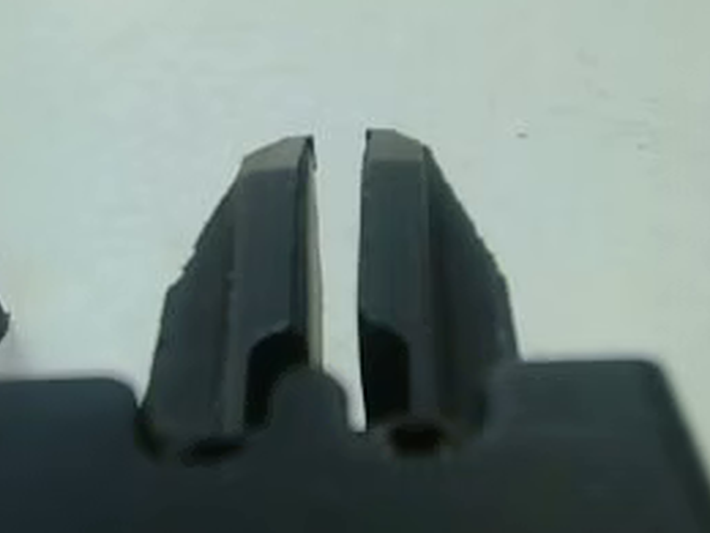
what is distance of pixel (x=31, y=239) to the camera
231mm
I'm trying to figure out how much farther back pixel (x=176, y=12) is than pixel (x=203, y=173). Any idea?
68mm
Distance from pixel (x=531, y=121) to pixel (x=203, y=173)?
113mm
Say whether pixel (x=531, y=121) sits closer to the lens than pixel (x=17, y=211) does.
Nope
